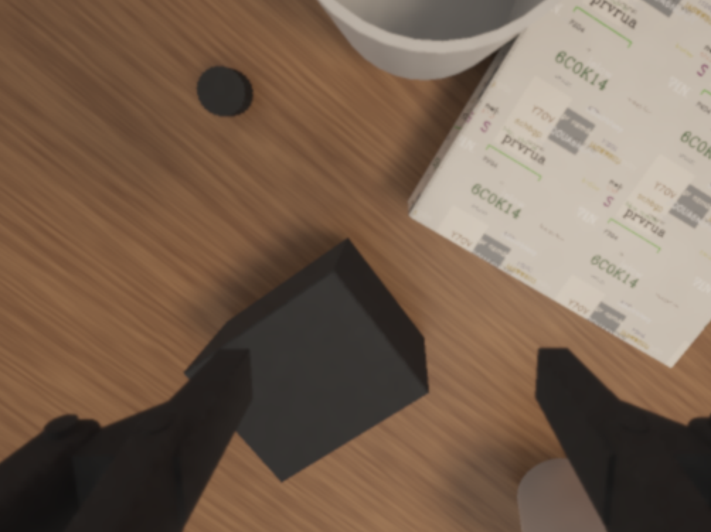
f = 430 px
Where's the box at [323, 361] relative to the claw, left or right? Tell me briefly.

Left, no doubt.

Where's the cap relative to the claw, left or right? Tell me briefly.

Left, no doubt.

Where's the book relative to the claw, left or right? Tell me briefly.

Right, no doubt.

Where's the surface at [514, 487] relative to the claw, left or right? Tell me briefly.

Right, no doubt.

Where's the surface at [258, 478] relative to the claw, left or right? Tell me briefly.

Left, no doubt.

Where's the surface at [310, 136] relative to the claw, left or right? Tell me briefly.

Left, no doubt.

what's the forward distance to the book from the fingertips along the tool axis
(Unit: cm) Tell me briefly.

About 9 cm along the axis.

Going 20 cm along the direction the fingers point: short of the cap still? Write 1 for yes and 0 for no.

0

